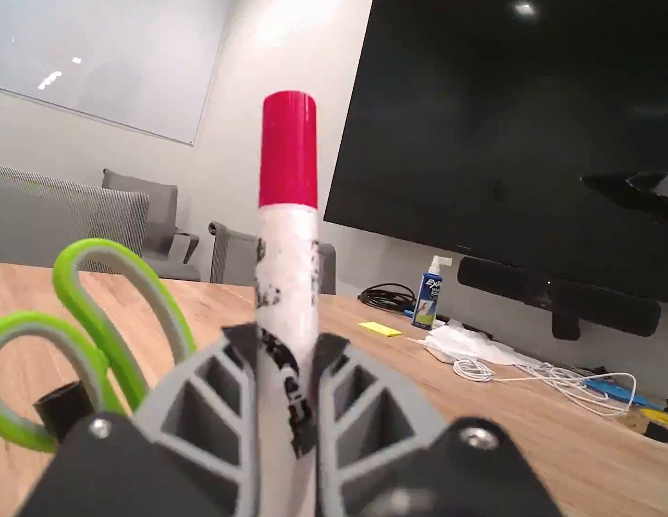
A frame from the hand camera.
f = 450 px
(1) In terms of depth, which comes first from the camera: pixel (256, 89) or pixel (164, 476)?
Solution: pixel (164, 476)
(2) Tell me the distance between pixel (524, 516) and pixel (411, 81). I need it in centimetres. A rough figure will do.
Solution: approximately 144 cm
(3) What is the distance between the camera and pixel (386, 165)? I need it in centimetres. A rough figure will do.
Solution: approximately 141 cm
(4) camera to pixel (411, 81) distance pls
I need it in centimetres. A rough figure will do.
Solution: approximately 137 cm
